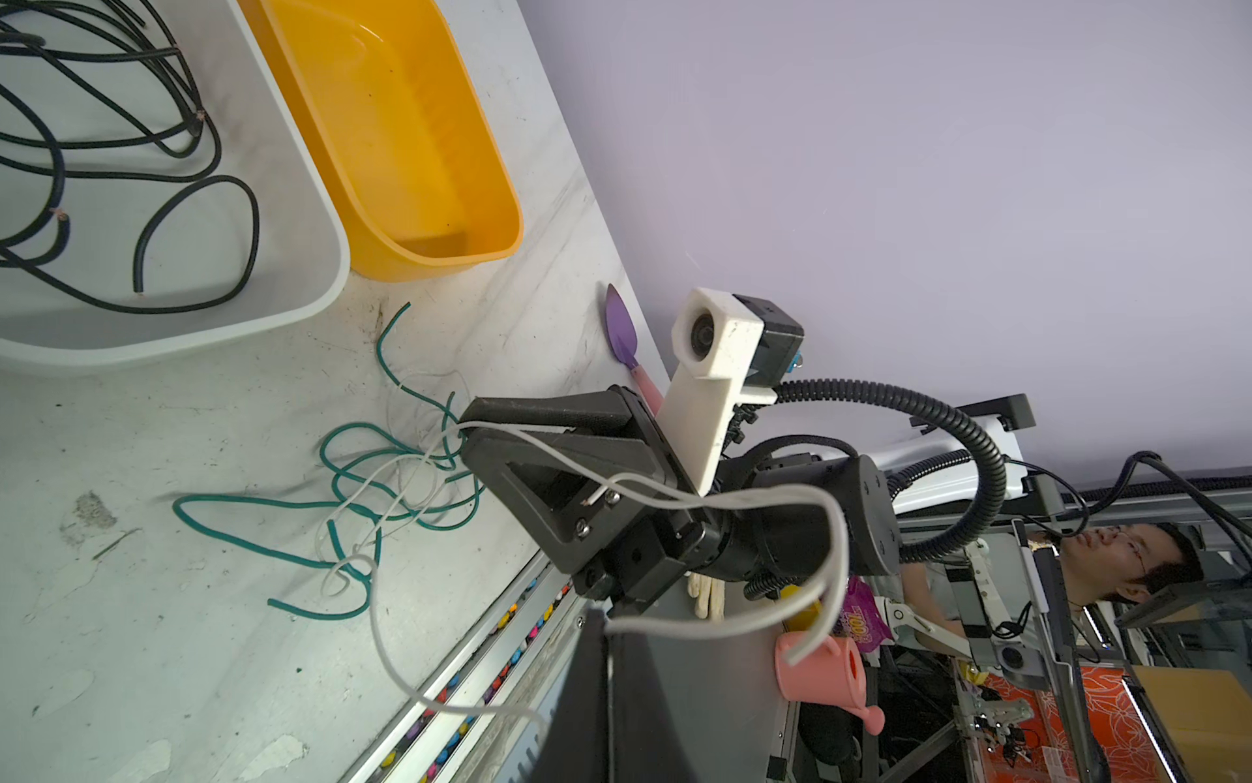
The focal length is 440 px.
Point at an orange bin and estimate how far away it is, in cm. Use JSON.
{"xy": [367, 66], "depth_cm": 38.9}
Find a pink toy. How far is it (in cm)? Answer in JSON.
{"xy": [828, 678], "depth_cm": 70.3}
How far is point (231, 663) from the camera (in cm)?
23.2
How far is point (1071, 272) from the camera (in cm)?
50.5
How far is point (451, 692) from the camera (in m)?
0.324
